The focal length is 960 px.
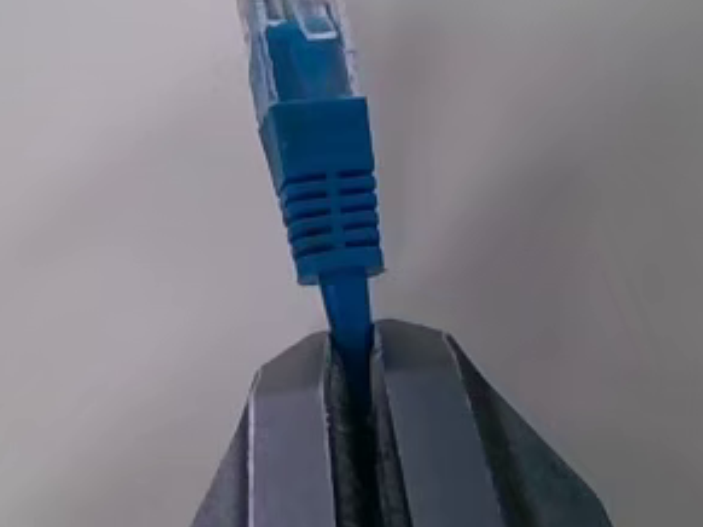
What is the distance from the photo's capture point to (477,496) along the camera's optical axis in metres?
0.069

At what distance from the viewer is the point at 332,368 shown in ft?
0.303

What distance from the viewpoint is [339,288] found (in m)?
0.099

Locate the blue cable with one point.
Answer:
[310, 153]

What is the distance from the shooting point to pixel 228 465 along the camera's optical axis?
3.05 inches

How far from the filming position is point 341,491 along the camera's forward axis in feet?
0.238

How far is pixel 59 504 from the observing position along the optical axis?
120 mm

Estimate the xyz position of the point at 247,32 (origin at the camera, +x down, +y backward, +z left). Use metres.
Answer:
(-0.026, -0.108, 0.012)

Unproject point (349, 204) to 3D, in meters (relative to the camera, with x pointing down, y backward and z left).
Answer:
(-0.006, -0.100, 0.000)

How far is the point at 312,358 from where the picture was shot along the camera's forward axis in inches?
3.70

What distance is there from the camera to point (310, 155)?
0.326 feet
